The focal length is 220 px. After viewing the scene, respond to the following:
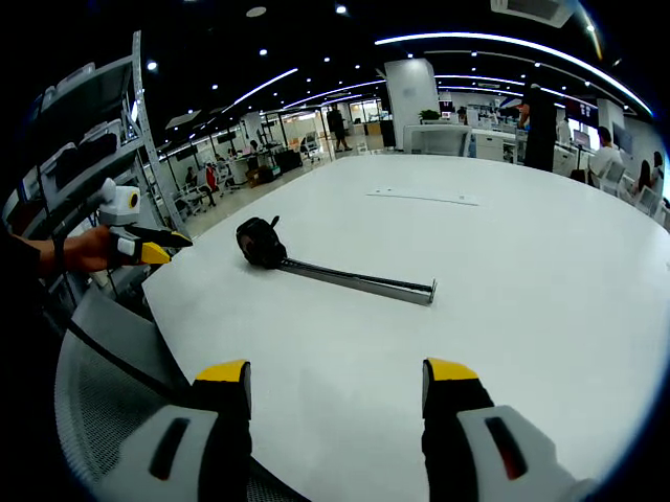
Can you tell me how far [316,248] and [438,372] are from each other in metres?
0.349

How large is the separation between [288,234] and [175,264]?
0.358 metres

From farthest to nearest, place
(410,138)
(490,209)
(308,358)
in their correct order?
1. (410,138)
2. (490,209)
3. (308,358)

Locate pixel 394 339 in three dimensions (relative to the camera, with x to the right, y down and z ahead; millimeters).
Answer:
(60, 88, 226)

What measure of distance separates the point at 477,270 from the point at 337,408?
26.3 cm

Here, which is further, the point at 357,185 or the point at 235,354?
the point at 357,185

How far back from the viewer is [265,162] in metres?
4.787

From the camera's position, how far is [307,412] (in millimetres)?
173

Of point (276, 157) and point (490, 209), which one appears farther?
point (276, 157)

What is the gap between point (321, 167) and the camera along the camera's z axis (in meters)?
1.036

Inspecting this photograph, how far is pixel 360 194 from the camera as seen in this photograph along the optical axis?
609 millimetres

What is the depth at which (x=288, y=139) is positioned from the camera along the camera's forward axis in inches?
210.68

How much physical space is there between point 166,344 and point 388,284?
371mm

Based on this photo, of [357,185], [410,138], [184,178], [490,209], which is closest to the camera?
[490,209]

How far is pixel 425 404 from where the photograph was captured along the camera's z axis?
70 mm

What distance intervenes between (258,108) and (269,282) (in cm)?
669.2

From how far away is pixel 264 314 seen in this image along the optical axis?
0.964 ft

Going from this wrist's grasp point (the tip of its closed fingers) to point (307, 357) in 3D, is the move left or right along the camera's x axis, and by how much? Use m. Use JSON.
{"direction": "left", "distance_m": 0.039}

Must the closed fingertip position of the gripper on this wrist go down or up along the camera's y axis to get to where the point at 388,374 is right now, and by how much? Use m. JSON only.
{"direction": "down", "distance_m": 0.053}

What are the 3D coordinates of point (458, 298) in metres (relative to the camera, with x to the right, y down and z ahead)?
(0.151, 0.050, 0.250)

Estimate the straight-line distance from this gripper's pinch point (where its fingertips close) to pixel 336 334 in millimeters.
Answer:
125

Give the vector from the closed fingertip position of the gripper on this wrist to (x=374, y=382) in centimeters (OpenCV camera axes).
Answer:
(3.0, 5.8, 6.4)

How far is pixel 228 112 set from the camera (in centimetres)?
468.1

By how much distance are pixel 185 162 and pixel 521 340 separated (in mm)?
6964

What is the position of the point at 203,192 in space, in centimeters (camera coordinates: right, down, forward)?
(-298.9, -146.2, 407.8)

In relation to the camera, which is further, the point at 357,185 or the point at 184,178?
the point at 184,178

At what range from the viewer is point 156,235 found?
0.285 m
